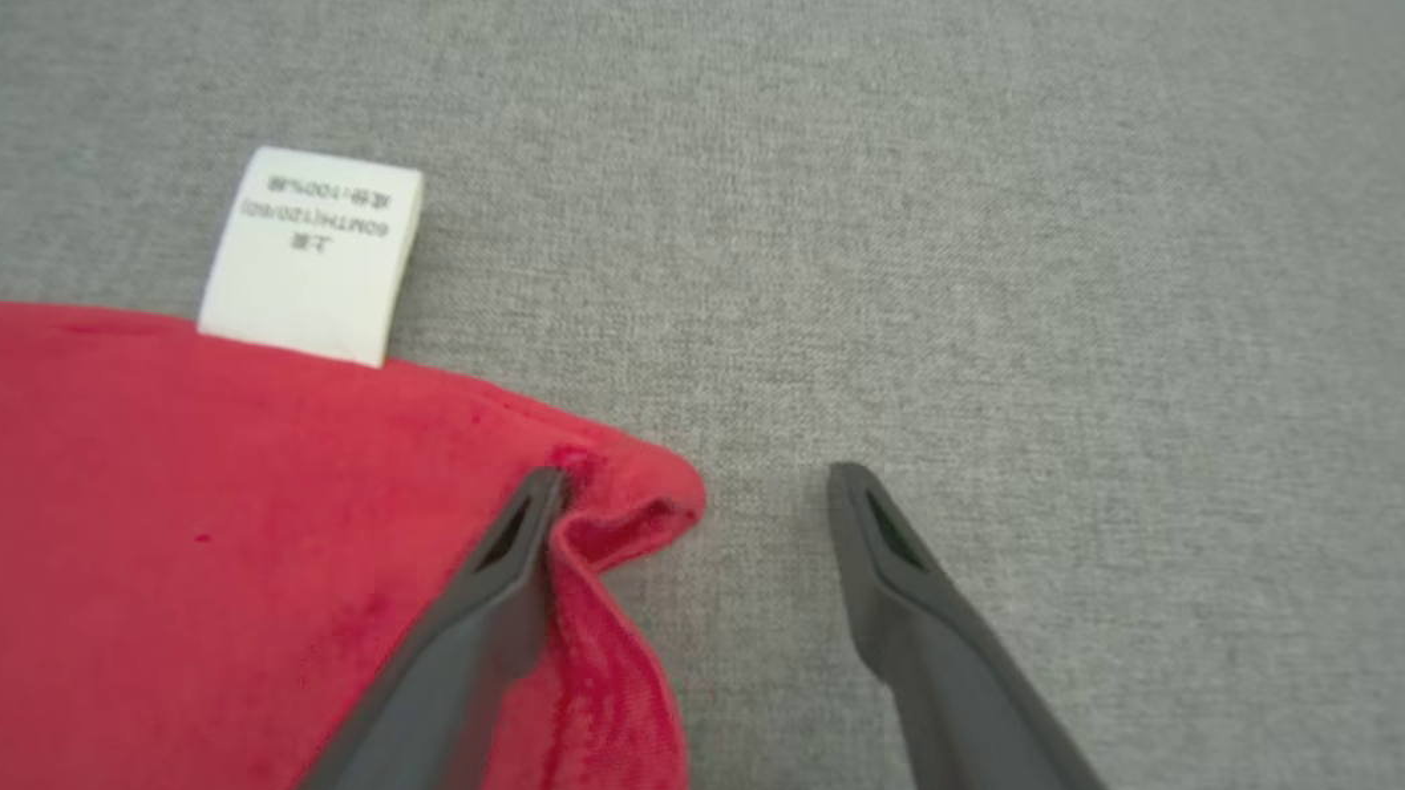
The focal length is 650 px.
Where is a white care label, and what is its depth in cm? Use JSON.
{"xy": [308, 266], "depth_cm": 9.9}
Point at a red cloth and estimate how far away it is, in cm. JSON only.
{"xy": [156, 515], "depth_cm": 9.1}
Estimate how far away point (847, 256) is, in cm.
12.6
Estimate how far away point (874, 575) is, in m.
0.082
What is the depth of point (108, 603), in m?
0.087
